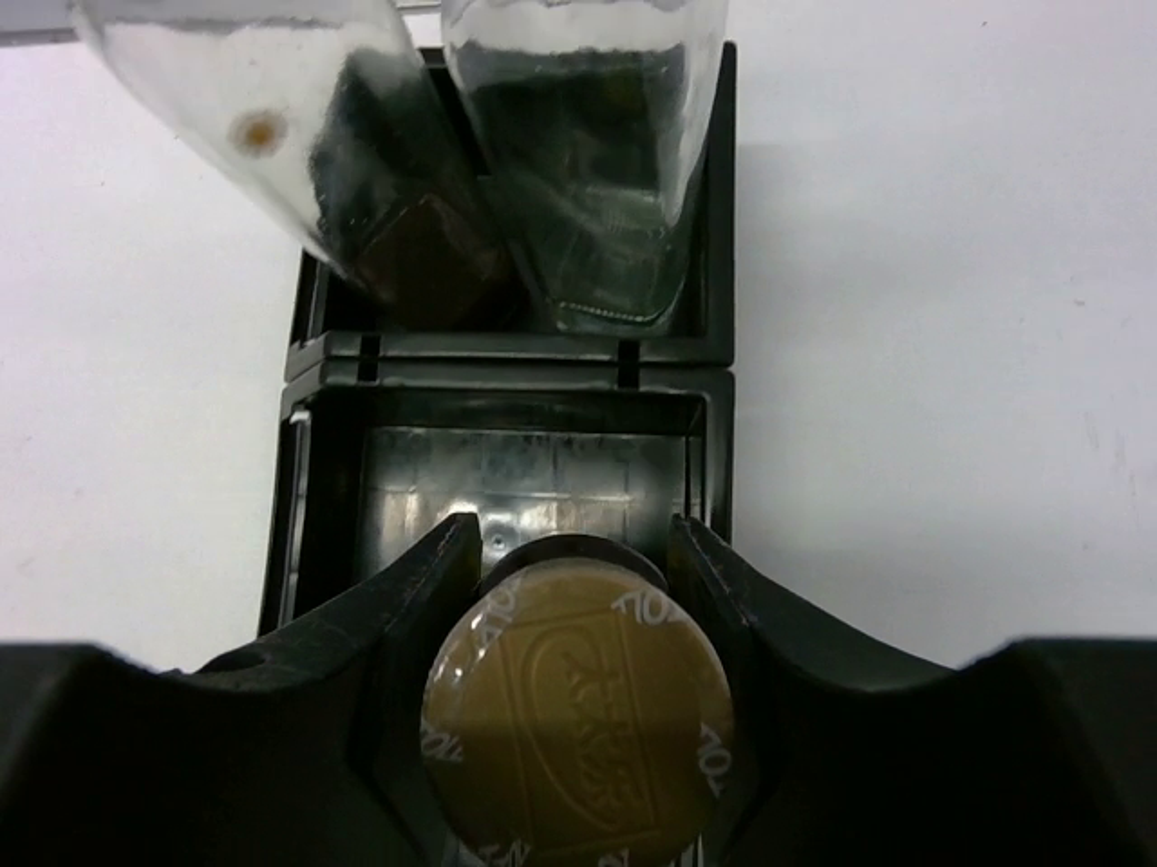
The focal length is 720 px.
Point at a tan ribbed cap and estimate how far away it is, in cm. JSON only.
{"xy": [575, 712], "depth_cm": 8.3}
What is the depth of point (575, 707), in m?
0.08
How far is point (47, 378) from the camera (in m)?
0.34
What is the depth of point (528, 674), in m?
0.09
